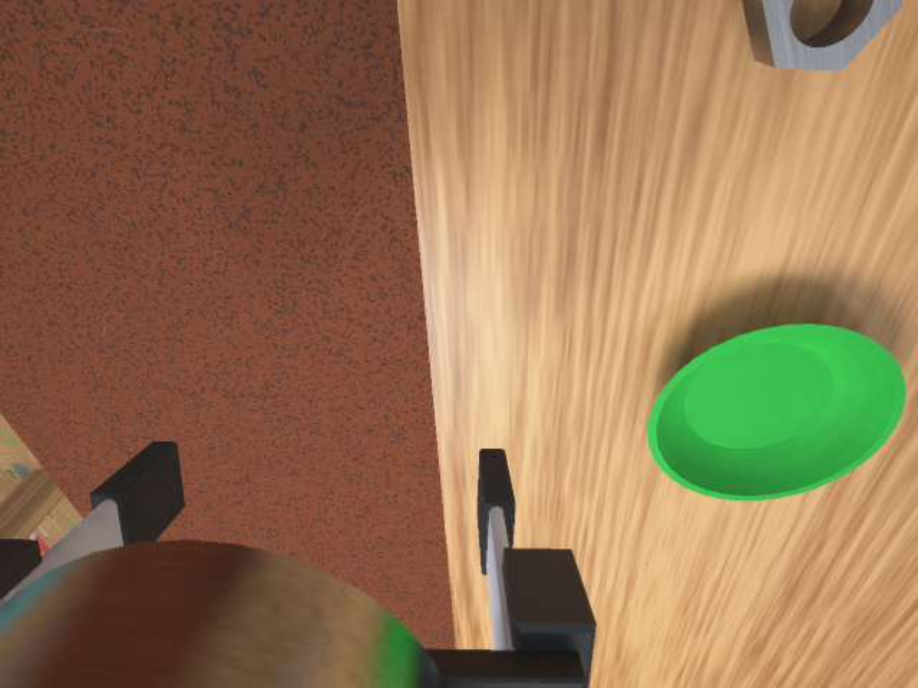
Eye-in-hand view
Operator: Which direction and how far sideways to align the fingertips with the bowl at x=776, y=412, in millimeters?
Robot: 152 millimeters right.
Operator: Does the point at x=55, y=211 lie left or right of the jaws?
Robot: Left.
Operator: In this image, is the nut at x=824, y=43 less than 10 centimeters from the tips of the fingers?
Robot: No.
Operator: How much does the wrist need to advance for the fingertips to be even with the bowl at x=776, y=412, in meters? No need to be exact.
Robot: 0.04 meters.
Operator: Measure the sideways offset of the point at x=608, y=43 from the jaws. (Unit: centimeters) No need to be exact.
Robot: 8 centimeters right.
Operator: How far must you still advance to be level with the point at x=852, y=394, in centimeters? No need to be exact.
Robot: 3 centimeters.
